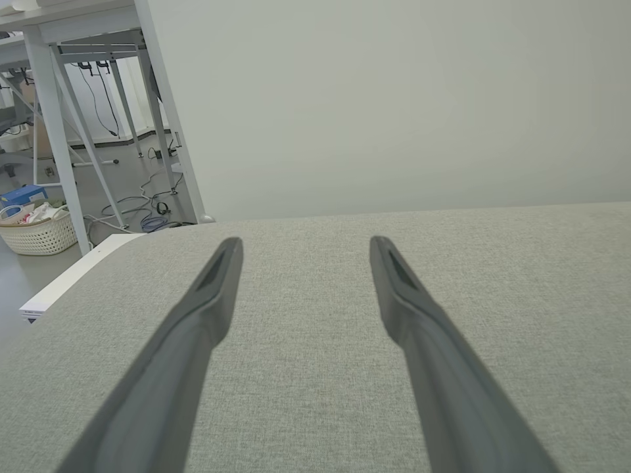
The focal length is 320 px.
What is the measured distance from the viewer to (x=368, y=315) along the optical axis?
296 millimetres

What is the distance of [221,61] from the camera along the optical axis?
601mm

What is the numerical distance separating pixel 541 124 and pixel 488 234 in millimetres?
347

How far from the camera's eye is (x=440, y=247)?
38.0 centimetres

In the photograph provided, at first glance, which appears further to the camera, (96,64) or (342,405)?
(96,64)

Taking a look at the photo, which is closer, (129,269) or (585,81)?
(129,269)

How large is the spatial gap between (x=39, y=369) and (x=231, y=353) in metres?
0.186

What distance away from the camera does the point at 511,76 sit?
559mm

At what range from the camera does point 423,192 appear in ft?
2.289

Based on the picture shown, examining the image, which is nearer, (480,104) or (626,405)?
(626,405)

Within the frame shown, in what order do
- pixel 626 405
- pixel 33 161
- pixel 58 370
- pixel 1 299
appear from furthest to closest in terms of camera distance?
pixel 33 161, pixel 1 299, pixel 58 370, pixel 626 405

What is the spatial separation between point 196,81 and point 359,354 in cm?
61.7

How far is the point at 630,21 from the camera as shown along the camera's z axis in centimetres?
49.4

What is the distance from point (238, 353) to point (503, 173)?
623mm

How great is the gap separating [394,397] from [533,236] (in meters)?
0.277

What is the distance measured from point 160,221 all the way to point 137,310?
1185 mm

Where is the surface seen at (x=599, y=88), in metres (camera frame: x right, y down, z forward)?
(0.486, -0.254, 0.551)

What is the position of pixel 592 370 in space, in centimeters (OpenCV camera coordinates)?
(19.7, 9.5, 23.6)

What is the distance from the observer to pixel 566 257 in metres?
0.345

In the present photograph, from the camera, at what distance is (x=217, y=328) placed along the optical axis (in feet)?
0.266

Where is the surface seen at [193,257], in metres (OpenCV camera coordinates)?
(-0.160, 0.028, 0.412)

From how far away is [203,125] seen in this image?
0.678 meters

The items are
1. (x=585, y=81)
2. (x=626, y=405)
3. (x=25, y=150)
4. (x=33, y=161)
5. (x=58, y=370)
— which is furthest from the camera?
(x=25, y=150)
